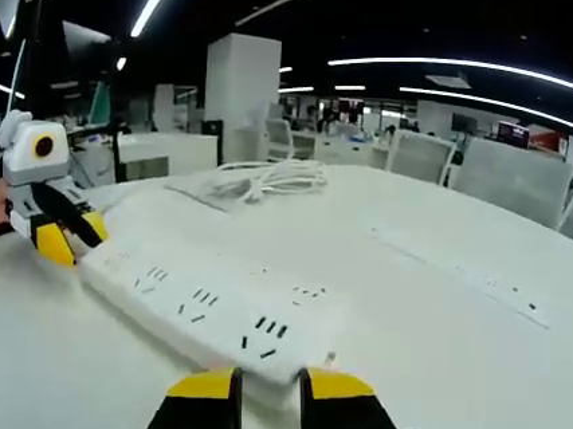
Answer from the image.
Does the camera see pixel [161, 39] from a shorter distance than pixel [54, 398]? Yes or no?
No.
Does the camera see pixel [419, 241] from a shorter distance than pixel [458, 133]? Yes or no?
Yes.
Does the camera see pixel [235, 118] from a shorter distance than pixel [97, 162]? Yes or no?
No.
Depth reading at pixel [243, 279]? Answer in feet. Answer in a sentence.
That's 0.6ft.
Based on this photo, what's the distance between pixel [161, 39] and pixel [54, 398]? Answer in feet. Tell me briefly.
Straight line: 19.1ft.
